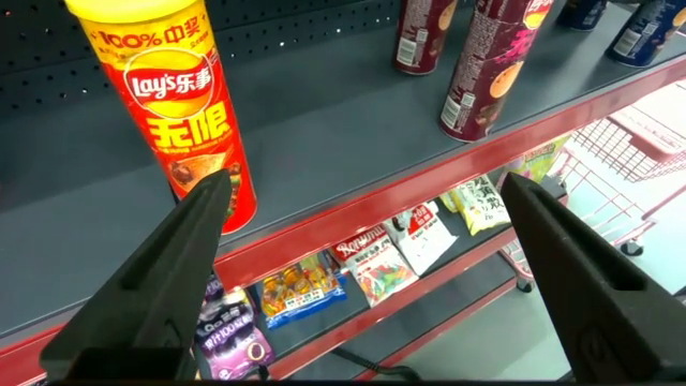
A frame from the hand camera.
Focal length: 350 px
how far away is pixel x=550, y=345 from pixel x=527, y=313
1: 21 cm 2: 12 cm

2: 12 cm

how far away is pixel x=155, y=180 from pixel x=237, y=305
1: 39 cm 2: 80 cm

1: 39 cm

how far away is pixel x=254, y=216 from pixel x=289, y=179
Answer in centimetres. No need to be exact.

6 cm

closest to cam between pixel x=527, y=313 and pixel x=254, y=216?
1: pixel x=527, y=313 2: pixel x=254, y=216

2: pixel x=254, y=216

What's the range from the camera to pixel x=237, y=305?
1: 68 cm 2: 126 cm 3: 232 cm

1: 68 cm

